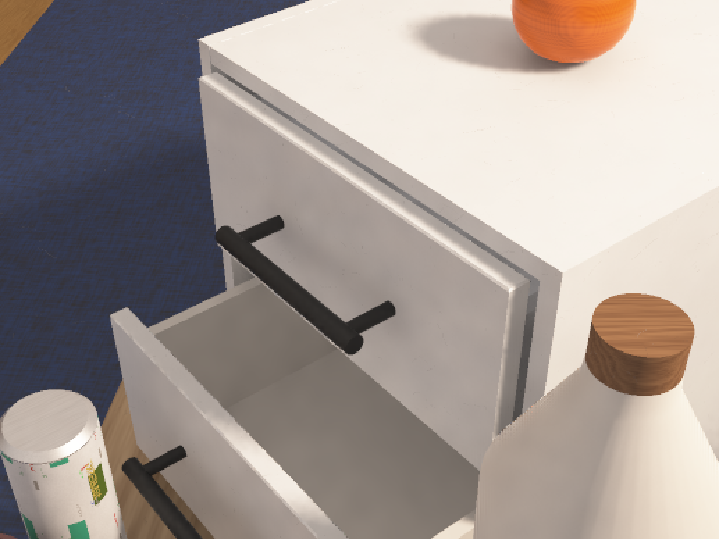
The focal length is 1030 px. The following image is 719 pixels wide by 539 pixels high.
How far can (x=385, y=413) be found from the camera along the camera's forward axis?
2.296 ft

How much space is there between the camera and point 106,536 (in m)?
0.568

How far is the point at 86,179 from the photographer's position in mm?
960

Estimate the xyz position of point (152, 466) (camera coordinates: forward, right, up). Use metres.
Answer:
(0.585, -0.119, -0.113)

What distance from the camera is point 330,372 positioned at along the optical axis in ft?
2.398

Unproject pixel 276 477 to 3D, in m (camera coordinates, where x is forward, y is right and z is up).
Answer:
(0.509, -0.041, -0.103)

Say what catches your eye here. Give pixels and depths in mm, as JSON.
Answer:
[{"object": "can", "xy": [66, 495], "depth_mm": 531}, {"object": "bottle", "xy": [602, 502], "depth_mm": 330}]

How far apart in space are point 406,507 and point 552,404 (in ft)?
1.016

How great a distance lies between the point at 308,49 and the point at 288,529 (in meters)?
0.255

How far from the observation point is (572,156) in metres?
0.475

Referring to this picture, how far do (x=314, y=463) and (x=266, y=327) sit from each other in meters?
0.096

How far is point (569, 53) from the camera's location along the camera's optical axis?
1.719 feet

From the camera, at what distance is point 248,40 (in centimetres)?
57.2

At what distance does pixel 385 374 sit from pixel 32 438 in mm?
184

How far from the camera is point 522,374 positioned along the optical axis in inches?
18.30
